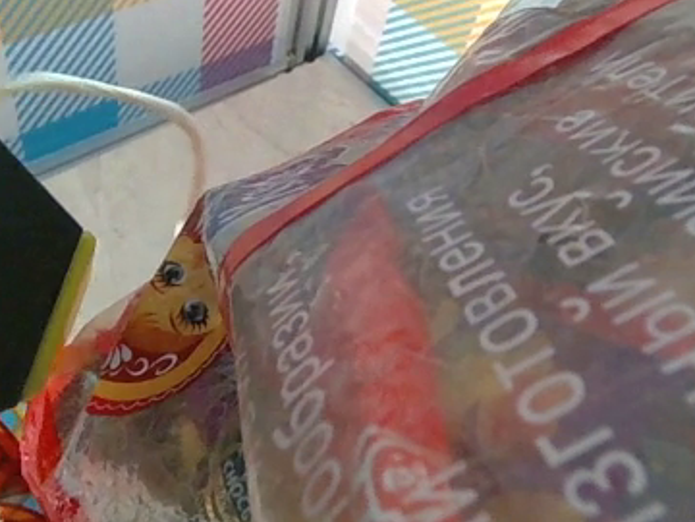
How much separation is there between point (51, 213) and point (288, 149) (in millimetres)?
510

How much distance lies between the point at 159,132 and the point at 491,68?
1.895 feet

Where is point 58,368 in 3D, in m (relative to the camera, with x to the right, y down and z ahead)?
(-0.055, 0.020, 0.149)

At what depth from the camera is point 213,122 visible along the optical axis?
0.655 m

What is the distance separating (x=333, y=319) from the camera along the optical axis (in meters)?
0.074

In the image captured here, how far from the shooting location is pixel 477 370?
0.061m

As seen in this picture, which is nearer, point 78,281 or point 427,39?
point 78,281

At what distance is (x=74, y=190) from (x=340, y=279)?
548 millimetres

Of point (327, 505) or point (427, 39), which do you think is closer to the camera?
point (327, 505)

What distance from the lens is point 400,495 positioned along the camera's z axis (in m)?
0.057

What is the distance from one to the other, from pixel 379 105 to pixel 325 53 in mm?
98

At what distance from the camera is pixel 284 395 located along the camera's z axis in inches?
2.82

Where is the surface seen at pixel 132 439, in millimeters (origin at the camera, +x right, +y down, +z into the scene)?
(-34, 28, 123)

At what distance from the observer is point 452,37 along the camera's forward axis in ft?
2.117

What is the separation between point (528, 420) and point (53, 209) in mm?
120

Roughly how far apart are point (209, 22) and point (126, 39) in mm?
84

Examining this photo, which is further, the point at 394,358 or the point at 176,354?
the point at 176,354

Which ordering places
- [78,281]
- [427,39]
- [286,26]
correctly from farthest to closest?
[286,26]
[427,39]
[78,281]

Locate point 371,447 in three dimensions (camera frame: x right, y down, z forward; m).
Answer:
(0.002, 0.015, 0.061)

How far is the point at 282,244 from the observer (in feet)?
0.293

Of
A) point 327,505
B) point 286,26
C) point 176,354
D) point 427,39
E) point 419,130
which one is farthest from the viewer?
point 286,26

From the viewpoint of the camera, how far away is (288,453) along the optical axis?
6.7cm

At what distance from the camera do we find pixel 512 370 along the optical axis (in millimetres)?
59
